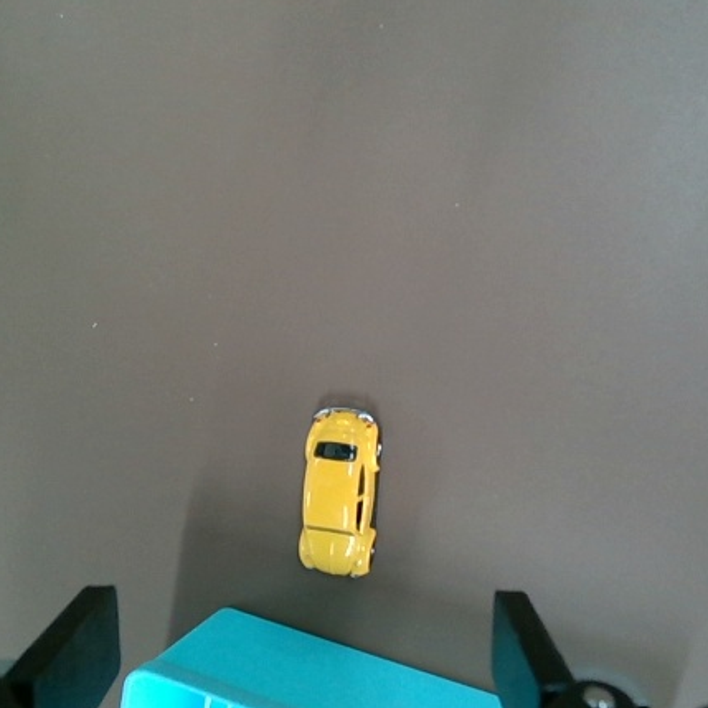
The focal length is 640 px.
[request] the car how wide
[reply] approximately 4.7 cm
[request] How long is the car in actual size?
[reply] approximately 10.7 cm
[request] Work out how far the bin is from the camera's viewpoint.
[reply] approximately 35.7 cm
